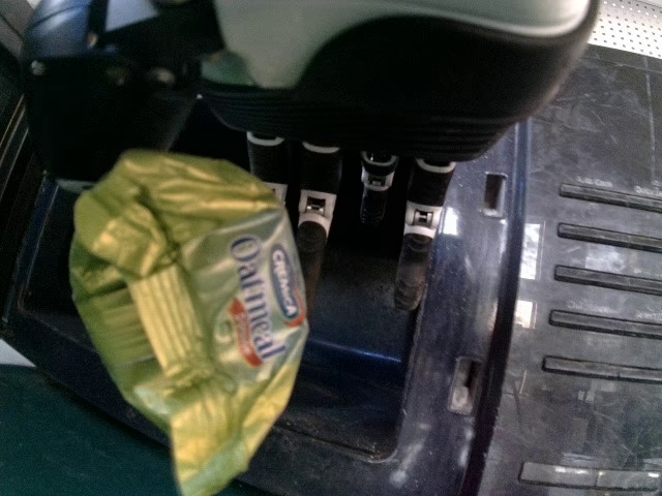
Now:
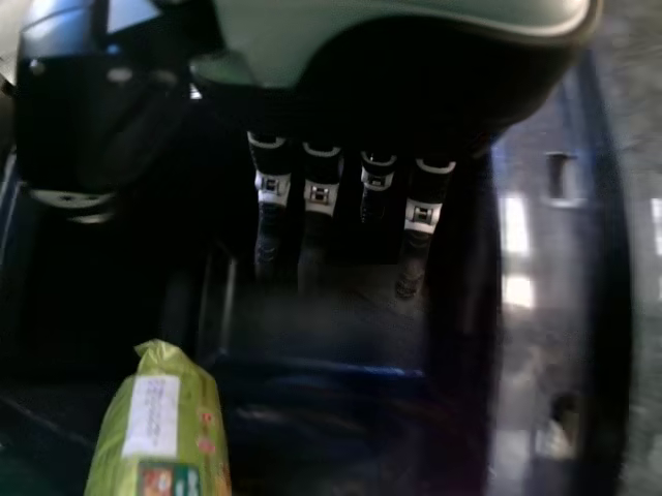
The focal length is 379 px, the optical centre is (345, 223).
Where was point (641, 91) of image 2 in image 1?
[558, 130]
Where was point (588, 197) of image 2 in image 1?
[511, 211]
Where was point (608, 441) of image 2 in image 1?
[493, 400]
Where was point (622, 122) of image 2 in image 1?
[536, 153]
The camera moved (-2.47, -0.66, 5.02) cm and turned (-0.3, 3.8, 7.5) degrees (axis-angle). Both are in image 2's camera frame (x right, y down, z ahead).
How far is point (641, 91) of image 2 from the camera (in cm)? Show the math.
In image 1: (558, 130)
Lens distortion: too large to triangulate
Depth by eye ≈ 9.8 cm
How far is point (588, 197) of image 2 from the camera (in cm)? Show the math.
In image 1: (511, 211)
Lens distortion: too large to triangulate
Depth by eye ≈ 12.3 cm
